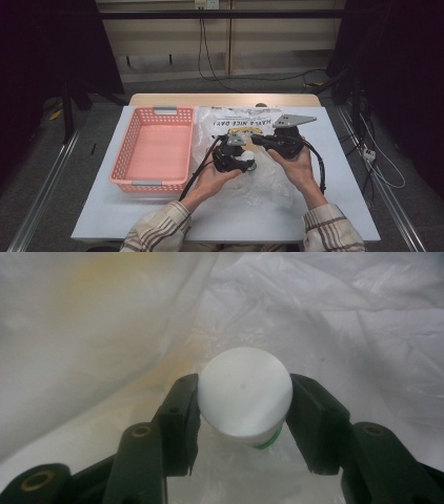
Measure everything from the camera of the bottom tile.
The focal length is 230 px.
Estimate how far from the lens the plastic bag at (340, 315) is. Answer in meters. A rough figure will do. 0.22 metres
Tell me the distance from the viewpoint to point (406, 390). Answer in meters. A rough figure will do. 0.18 metres
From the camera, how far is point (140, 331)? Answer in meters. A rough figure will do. 0.19 metres
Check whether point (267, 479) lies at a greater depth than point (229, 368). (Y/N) Y
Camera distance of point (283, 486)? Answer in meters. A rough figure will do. 0.14 metres
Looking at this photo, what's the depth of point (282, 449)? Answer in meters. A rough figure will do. 0.15 metres
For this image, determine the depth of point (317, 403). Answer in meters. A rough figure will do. 0.07 metres
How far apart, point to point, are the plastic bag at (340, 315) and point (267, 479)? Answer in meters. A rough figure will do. 0.17 metres
